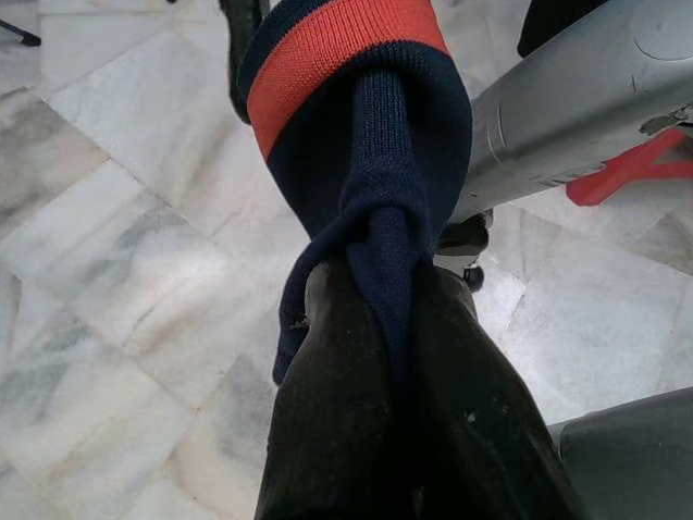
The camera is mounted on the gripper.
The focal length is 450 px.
Note to self: check how much farther the spot at pixel <101, 351> is from the camera than the spot at pixel <392, 195>. Use cm.
Answer: 78 cm
What depth would a depth sensor at the camera report for the garment near <368, 118>, in cm?
Answer: 8 cm
What distance is the spot at pixel <134, 323> from the camera at, in cm?
Answer: 87 cm
